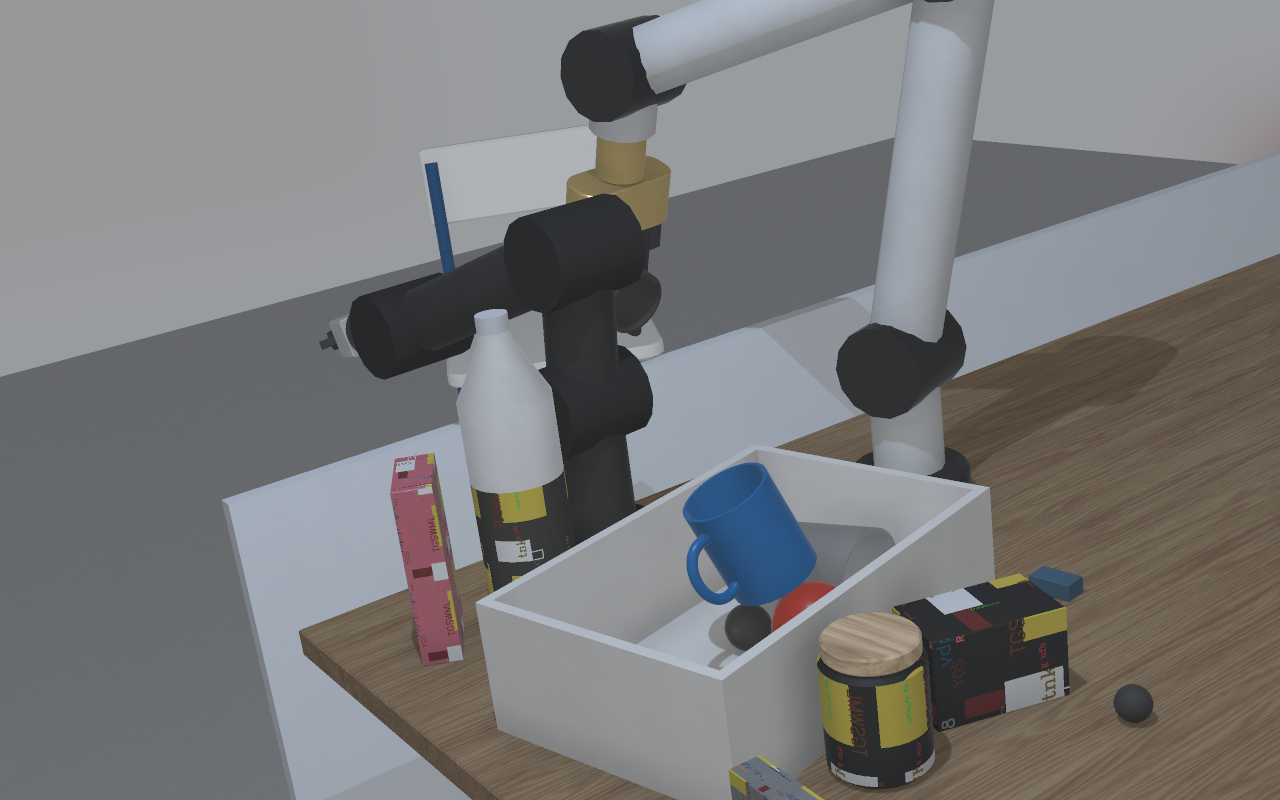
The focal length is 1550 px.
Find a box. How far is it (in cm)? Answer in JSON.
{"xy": [991, 649], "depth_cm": 121.2}
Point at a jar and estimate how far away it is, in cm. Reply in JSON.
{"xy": [875, 700], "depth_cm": 112.6}
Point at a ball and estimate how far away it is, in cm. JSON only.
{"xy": [747, 626], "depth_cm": 135.3}
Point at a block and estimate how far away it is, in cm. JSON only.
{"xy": [1057, 583], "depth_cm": 139.6}
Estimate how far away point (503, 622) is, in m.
1.253
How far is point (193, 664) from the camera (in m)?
3.038
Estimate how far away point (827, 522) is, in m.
1.486
